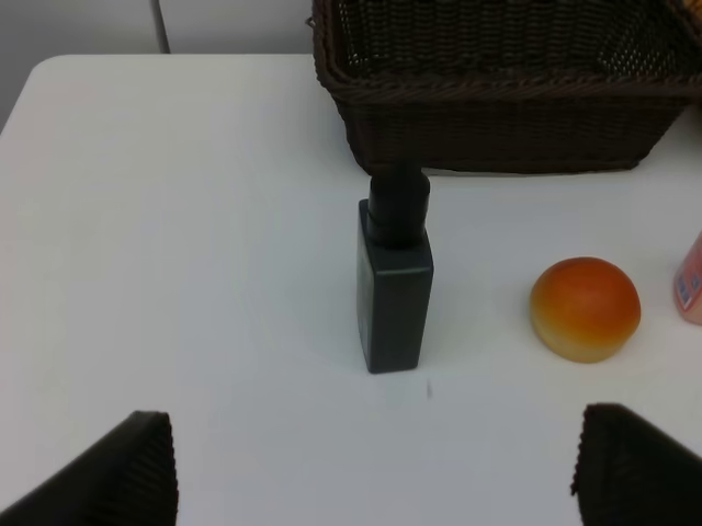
Operator: Measuring x from the photo's centre, increasing to the right, is the peach-like fruit located at column 586, row 307's horizontal error positive or negative?
Robot: positive
Operator: To find the pump bottle located at column 395, row 281 in the image after spotting the peach-like fruit located at column 586, row 307, should I look right or left?
Robot: left
